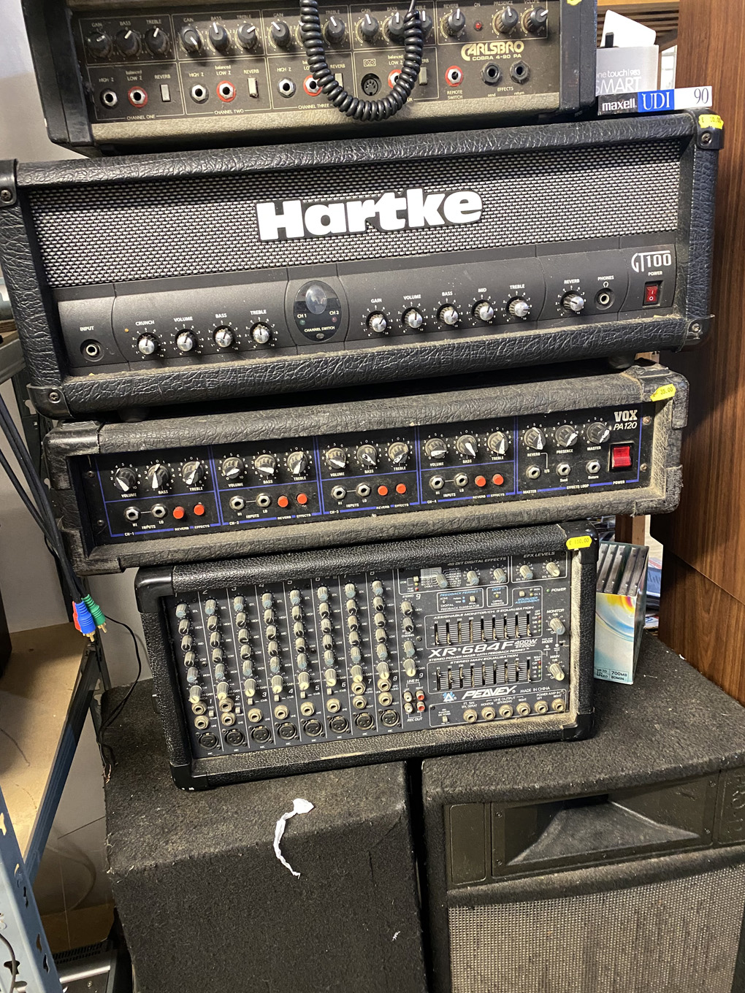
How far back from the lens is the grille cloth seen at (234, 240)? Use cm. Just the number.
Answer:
89.2
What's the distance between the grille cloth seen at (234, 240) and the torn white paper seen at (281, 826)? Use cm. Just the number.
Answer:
56.5
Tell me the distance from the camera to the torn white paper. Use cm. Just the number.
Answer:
95.3
